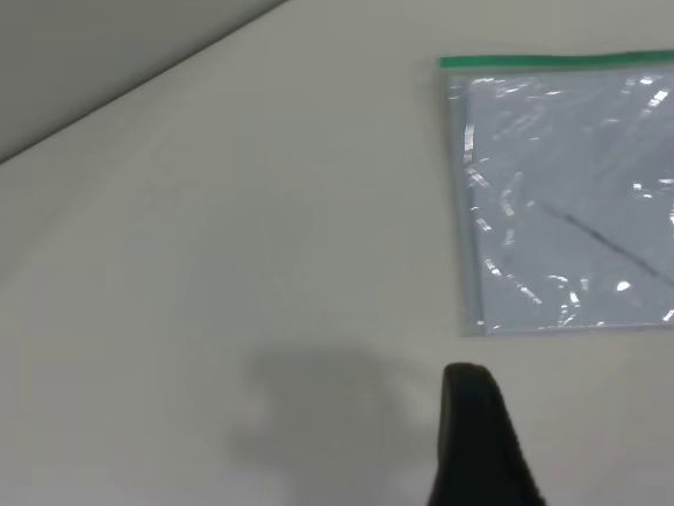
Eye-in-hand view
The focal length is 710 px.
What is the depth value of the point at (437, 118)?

61.9 centimeters

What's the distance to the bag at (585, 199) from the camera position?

60.2 centimeters

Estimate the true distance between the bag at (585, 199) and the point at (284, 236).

25.5 centimeters

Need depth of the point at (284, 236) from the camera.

60.6 centimeters

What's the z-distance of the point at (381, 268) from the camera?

60.0 centimeters

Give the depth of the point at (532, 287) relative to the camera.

59.0 centimeters

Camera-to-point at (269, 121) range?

62.3 centimeters

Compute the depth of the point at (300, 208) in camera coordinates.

60.9 centimeters

